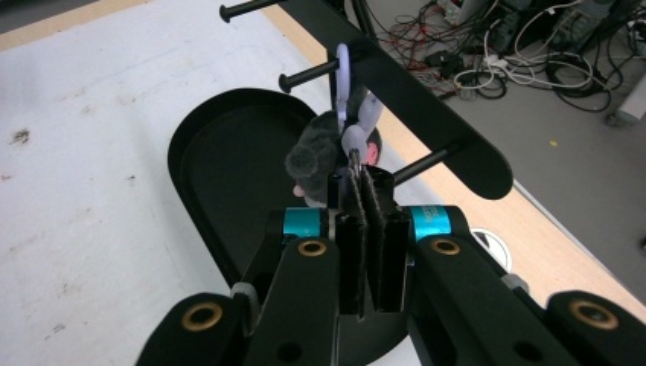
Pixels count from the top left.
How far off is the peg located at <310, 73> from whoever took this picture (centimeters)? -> 15.2
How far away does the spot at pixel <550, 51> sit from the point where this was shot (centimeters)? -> 140.0
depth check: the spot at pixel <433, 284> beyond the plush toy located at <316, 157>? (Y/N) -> N
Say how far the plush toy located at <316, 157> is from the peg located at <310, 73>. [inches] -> 1.7
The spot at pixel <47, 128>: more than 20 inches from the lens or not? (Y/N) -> N
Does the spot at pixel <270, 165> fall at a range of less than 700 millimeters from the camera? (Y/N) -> Y
